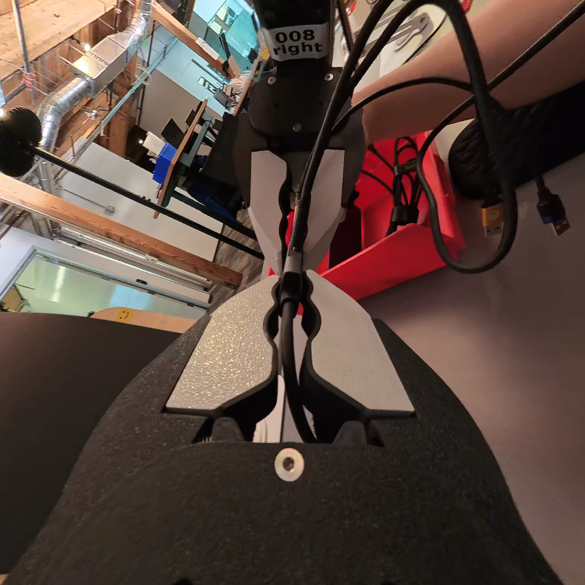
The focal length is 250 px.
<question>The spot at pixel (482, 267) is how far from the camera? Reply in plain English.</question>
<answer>Around 0.185 m.</answer>
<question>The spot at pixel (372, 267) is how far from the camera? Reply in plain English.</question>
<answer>Around 0.294 m.</answer>
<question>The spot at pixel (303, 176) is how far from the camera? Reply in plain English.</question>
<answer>Around 0.142 m.</answer>
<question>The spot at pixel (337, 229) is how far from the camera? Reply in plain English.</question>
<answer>Around 0.395 m.</answer>
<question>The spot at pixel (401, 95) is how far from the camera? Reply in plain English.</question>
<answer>Around 0.233 m.</answer>
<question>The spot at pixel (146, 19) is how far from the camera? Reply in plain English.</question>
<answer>Around 4.326 m.</answer>
